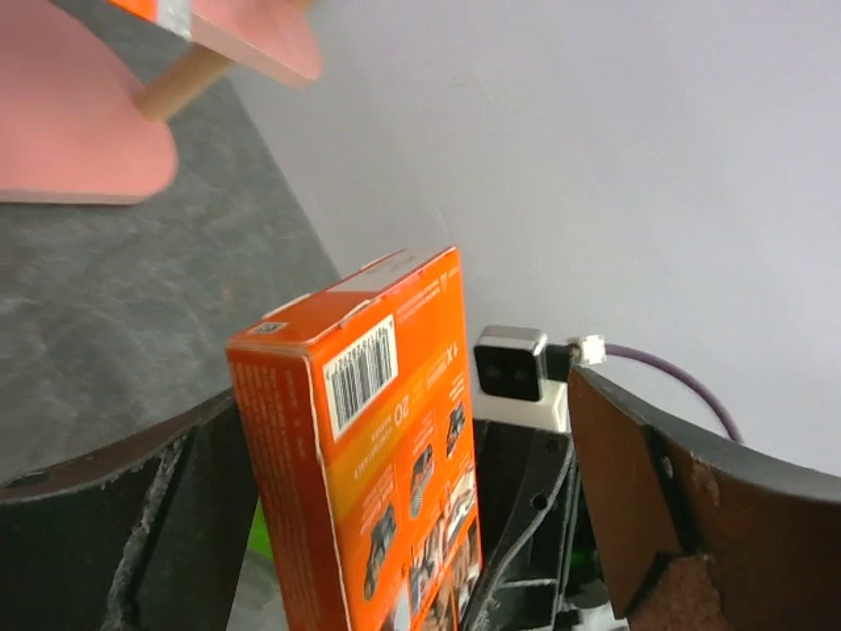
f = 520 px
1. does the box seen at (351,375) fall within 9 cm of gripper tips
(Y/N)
Y
